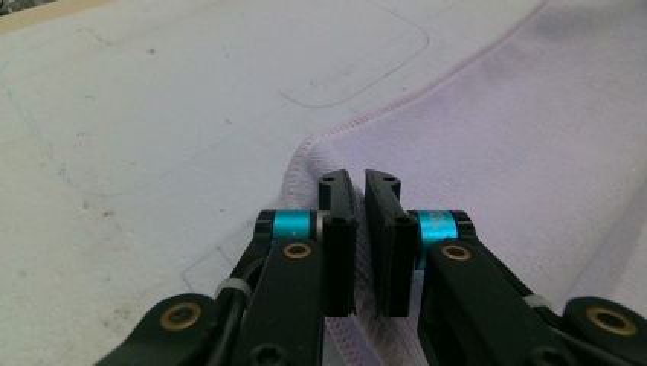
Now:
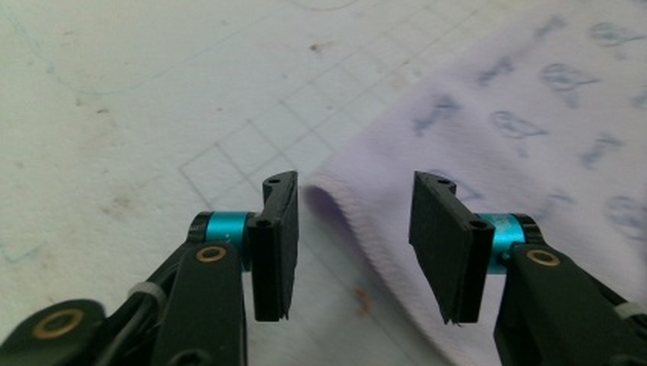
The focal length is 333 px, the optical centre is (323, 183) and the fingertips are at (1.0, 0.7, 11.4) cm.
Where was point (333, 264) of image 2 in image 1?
out of view
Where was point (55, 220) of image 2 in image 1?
[53, 335]
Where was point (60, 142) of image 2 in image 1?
[65, 248]
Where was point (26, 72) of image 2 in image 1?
[38, 174]
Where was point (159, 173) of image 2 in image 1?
[161, 279]
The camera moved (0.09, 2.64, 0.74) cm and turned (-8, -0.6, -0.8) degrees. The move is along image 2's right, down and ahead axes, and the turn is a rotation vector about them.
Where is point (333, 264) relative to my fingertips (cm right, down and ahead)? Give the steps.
In image 1: out of view, so can't triangulate
Estimated depth ≈ 13.1 cm
Right of the camera = (x - centre x) * depth / focal length = (333 - 323) * 13.1 / 333 = 0.4 cm
Down from the camera = (y - centre y) * depth / focal length = (264 - 183) * 13.1 / 333 = 3.2 cm
From the fingertips = (right, down, depth) - fingertips = (0.4, 3.2, 13.1) - (1.0, 0.7, 11.4) = (-0.6, 2.5, 1.7) cm
Is that point where the fingertips would close? no
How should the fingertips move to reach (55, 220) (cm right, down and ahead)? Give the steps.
In image 1: (53, 335)
Lens distortion: small
Without the rotation = (53, 335) rotated by (8, 0.6, 0.8) degrees = (70, 277)
Parallax in y = 277 - 220 = 57 px
Pixels from centre = 277 - 183 = 94 px
Depth = (focal length * move down - pixels from centre * move ahead) / parallax = (333 * 2.64 - 94 * 0.74) / 57 = (879.12 - 69.56) / 57 = 809.56 / 57 = 14.2 cm
Right of the camera ≈ -11.6 cm
Down from the camera ≈ 1.6 cm
From the fingertips = (right, down, depth) - fingertips = (-11.6, 1.6, 14.2) - (1.0, 0.7, 11.4) = (-12.6, 0.9, 2.8) cm
Is that point where the fingertips would close? no
